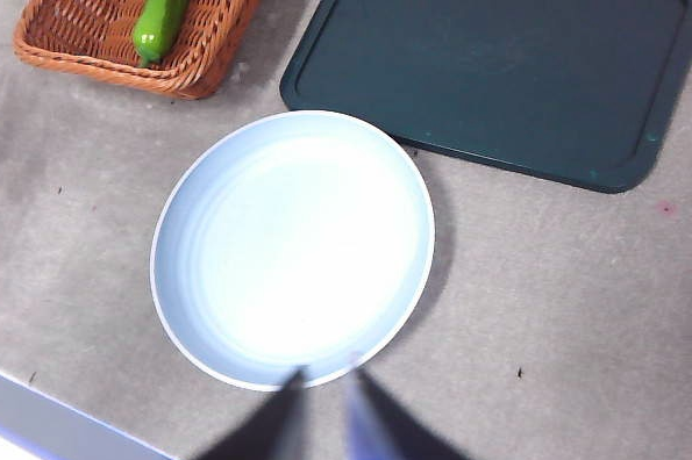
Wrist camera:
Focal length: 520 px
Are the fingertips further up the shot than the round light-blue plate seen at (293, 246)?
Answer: No
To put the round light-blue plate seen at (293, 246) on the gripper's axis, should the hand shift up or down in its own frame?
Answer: Down
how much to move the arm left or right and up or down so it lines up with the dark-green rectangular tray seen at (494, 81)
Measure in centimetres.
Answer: Right: 11.6 centimeters; up: 6.6 centimeters
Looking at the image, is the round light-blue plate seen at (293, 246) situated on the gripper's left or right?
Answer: Left
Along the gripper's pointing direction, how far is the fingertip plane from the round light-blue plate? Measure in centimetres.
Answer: 25.6 centimeters
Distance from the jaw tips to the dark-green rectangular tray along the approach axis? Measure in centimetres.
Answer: 29.0 centimeters
